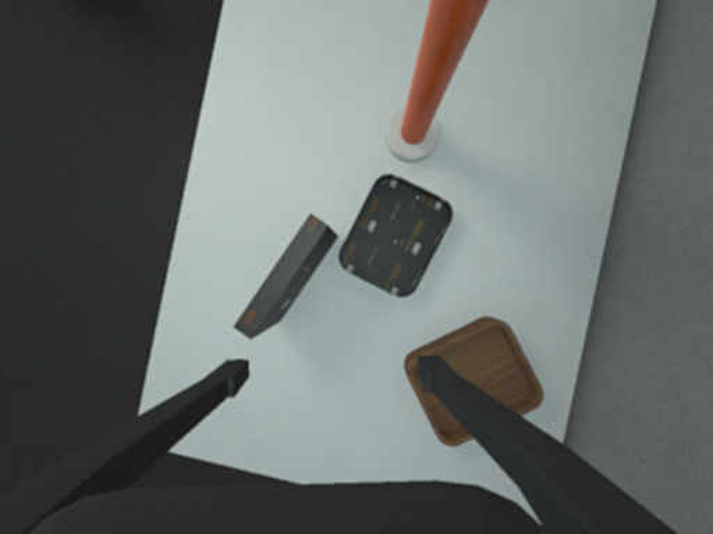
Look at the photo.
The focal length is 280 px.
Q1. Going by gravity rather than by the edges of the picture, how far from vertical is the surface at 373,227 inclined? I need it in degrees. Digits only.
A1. 90

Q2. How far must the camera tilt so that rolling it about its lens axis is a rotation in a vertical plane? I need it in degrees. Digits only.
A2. 88

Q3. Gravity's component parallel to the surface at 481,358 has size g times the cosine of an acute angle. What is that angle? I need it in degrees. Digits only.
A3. 90

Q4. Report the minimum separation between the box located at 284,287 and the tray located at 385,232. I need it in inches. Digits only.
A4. 0.6

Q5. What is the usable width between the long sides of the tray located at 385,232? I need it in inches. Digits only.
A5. 5.4

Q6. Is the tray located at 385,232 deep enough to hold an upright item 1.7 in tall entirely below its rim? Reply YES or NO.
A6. NO

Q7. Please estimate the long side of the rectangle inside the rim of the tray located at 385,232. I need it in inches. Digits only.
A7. 6.9

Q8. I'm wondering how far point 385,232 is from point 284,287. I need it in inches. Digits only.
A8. 8.1

